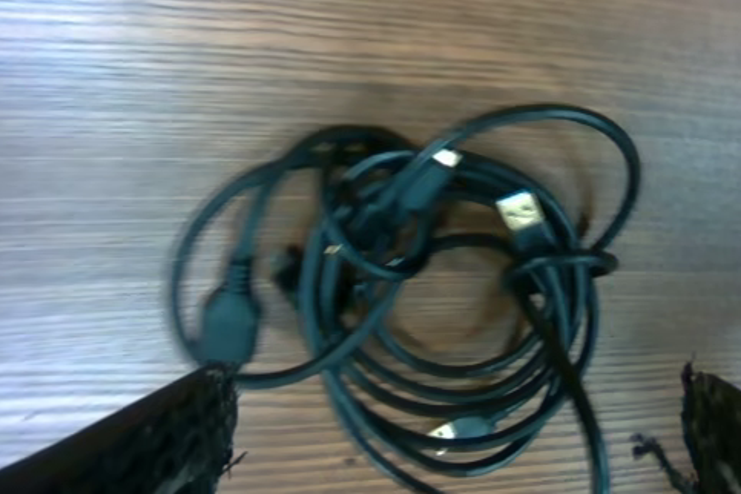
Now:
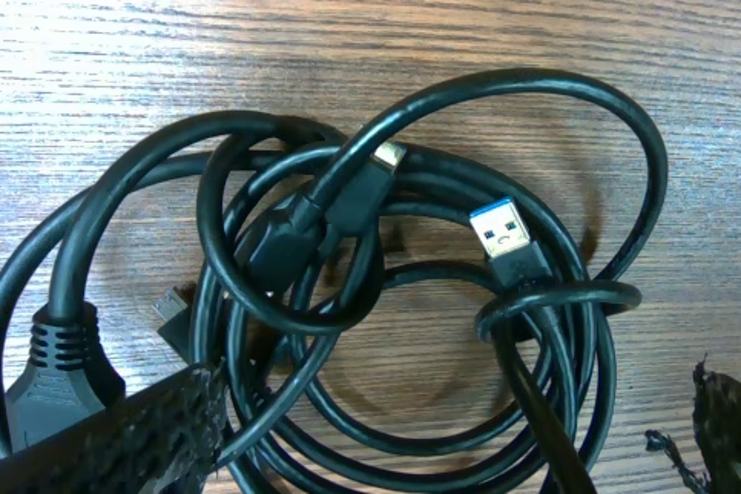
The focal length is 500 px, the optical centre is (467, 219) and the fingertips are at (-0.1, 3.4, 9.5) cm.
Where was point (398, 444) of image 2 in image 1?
[436, 368]
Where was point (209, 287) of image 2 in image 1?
[314, 247]
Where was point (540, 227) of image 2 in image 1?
[547, 211]
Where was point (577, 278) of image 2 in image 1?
[573, 247]
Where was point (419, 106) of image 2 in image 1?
[471, 128]
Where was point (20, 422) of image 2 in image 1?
[209, 327]
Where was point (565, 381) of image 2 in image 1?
[562, 324]
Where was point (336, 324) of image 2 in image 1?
[405, 273]
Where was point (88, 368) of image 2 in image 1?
[248, 295]
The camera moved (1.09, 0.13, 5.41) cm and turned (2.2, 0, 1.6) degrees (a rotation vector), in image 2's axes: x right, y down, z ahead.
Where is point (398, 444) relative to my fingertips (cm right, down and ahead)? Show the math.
Same point in image 1: (436, 368)
Lens distortion: small
Without the rotation = (436, 368) rotated by (-2.2, 0, -1.6) degrees = (440, 390)
Parallax in y = 390 - 444 = -54 px
Pixels from centre = 390 - 219 = 171 px
Depth = (focal length × move down - pixels from centre × move ahead) / parallax = (500 × 0.13 - 171 × 5.41) / (-54) = (65 - 925.11) / (-54) = -860.11 / (-54) = 15.9 cm
Right of the camera = (x - centre x) × depth / focal length = (398 - 467) × 15.9 / 500 = -2.2 cm
Down from the camera = (y - centre y) × depth / focal length = (444 - 219) × 15.9 / 500 = 7.2 cm
Offset = (right, down, depth) - fingertips = (-2.2, 7.2, 15.9) - (-0.1, 3.4, 9.5) = (-2.1, 3.8, 6.4) cm
Between the fingers? no
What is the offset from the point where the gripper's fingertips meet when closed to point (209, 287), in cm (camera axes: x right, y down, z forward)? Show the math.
Same point in image 1: (314, 247)
Lens distortion: small
Without the rotation = (314, 247) rotated by (-2.2, 0, -1.6) degrees = (315, 271)
Parallax in x = 315 - 209 = 106 px
Pixels from centre = 315 - 467 = -152 px
Depth = (focal length × move right - pixels from centre × move ahead) / parallax = (500 × 1.09 - (-152) × 5.41) / 106 = (545 - (-822.32)) / 106 = 1367.32 / 106 = 12.9 cm
Right of the camera = (x - centre x) × depth / focal length = (209 - 467) × 12.9 / 500 = -6.7 cm
Down from the camera = (y - centre y) × depth / focal length = (287 - 219) × 12.9 / 500 = 1.8 cm
Offset = (right, down, depth) - fingertips = (-6.7, 1.8, 12.9) - (-0.1, 3.4, 9.5) = (-6.6, -1.6, 3.4) cm
Between the fingers? no
